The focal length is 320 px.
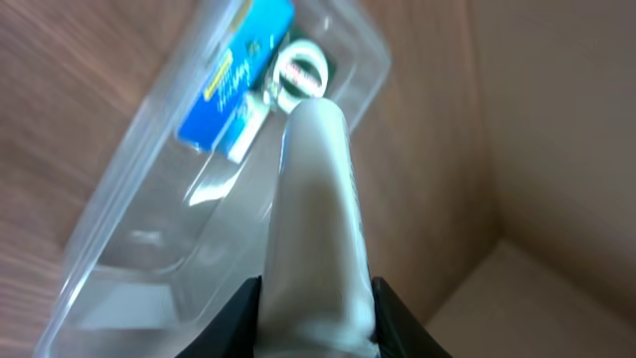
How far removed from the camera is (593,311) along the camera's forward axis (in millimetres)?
757

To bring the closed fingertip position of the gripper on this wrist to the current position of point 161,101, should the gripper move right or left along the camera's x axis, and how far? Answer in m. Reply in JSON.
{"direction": "left", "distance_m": 0.131}

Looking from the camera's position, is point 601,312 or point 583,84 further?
point 601,312

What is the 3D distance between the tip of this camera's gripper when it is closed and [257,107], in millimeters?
217

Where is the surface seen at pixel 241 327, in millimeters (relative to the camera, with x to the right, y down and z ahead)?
(-17, 32, 70)

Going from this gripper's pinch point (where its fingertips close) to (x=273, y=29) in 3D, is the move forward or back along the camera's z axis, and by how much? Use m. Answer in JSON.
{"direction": "forward", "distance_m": 0.113}

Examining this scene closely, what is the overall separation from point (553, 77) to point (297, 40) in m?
0.352

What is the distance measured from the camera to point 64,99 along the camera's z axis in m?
0.234

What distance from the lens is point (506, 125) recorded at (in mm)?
543

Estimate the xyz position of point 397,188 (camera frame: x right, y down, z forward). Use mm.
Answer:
(125, 14, 513)

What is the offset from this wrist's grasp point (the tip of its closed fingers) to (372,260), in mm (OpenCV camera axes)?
(95, 107, 472)

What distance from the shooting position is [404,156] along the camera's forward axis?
48.8 cm

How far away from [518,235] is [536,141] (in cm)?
40.2

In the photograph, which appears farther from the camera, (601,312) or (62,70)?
(601,312)

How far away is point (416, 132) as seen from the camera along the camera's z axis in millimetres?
479

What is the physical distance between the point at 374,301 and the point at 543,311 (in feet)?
3.118

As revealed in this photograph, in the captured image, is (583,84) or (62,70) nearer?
(62,70)

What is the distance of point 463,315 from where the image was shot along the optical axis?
857mm

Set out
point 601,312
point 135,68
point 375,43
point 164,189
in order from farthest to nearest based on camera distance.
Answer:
point 601,312 > point 375,43 > point 164,189 > point 135,68

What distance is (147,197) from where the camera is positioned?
0.982ft

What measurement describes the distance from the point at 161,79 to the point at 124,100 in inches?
1.31

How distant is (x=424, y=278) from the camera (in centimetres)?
73.0

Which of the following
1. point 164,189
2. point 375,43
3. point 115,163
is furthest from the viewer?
point 375,43

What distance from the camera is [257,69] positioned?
21.7cm

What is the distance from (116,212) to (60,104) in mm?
101

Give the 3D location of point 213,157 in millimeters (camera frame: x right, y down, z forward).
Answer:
(-104, -22, 318)

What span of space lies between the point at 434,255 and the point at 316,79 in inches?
21.95
